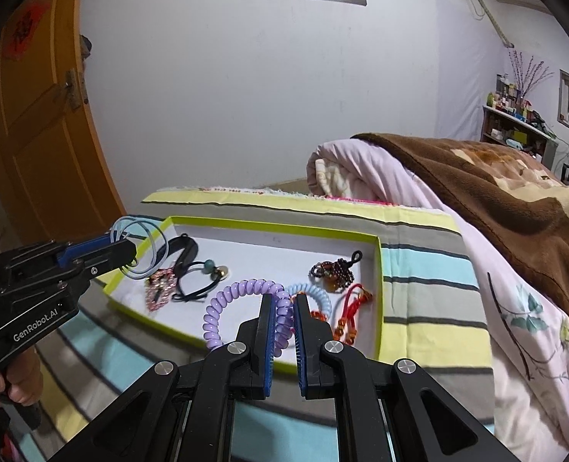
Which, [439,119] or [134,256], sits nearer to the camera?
[134,256]

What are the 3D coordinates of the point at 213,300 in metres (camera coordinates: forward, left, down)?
(0.128, 0.041, 0.040)

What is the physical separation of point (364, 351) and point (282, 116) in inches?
47.73

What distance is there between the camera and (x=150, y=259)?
0.902 ft

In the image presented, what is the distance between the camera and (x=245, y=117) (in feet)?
3.648

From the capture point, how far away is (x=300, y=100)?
111.7 centimetres

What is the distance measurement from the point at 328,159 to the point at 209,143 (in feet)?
2.568

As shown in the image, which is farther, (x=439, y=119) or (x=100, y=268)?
(x=439, y=119)

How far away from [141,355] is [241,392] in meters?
0.183

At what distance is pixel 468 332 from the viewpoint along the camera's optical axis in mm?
161

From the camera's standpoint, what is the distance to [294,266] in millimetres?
258

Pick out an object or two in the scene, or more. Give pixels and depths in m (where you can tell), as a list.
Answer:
- striped cloth (425, 330): 0.174 m
- floral sheet (521, 311)
- orange door (42, 131)
- black tie (195, 280)
- purple coil (236, 293): 0.132 m
- brown blanket (494, 200)

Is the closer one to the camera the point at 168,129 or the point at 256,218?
the point at 256,218

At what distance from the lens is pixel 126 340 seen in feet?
0.614

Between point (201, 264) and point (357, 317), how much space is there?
0.611 feet

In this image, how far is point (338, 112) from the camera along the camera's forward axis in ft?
3.920

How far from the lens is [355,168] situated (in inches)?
21.02

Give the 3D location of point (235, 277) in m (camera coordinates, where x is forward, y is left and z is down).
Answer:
(0.252, 0.054, 0.051)
